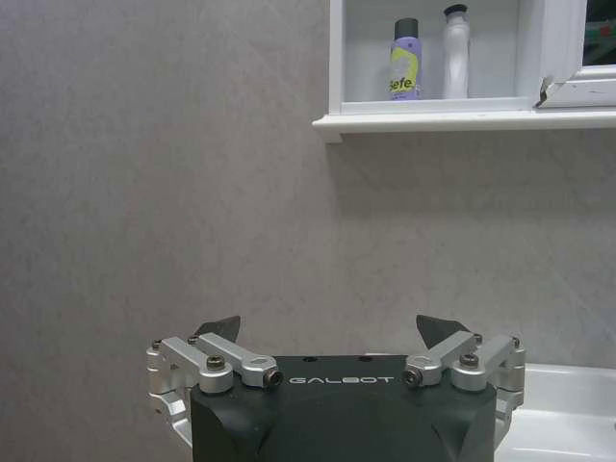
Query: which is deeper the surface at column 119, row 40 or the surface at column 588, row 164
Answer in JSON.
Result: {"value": "surface at column 119, row 40"}
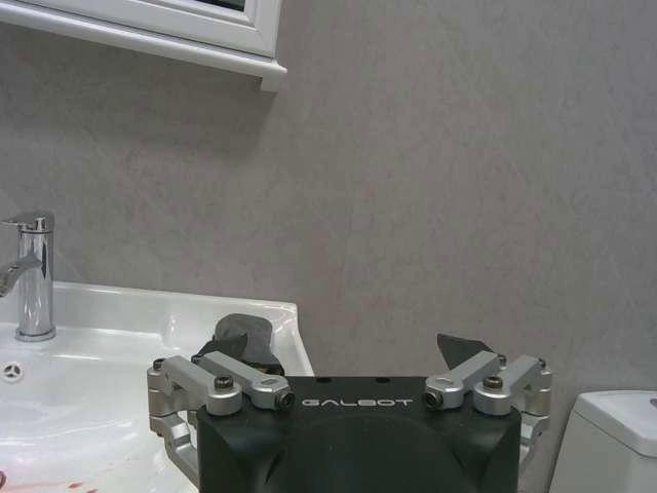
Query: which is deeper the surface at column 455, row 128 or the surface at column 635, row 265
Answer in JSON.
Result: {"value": "surface at column 635, row 265"}
